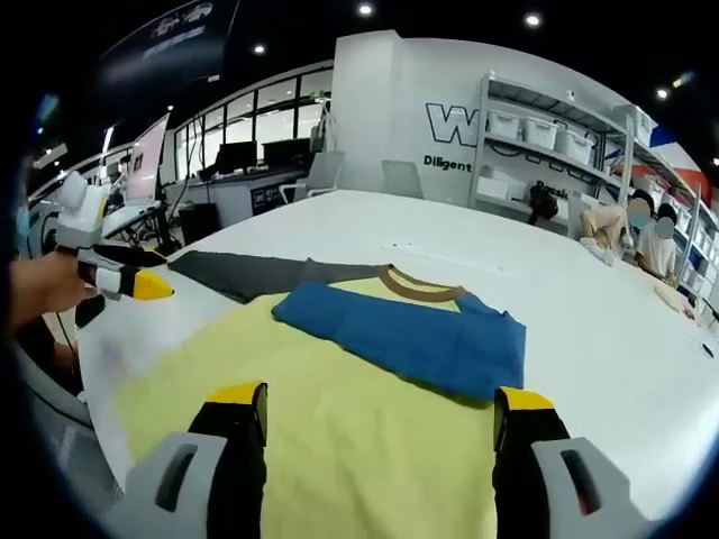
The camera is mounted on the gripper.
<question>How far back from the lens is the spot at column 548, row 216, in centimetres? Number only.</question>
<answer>155</answer>
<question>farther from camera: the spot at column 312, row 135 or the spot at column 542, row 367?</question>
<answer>spot at column 312, row 135</answer>
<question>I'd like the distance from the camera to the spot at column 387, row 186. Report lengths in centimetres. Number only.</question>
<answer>179</answer>
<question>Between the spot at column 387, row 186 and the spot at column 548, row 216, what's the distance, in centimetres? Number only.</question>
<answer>141</answer>
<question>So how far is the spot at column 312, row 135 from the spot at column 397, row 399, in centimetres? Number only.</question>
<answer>276</answer>
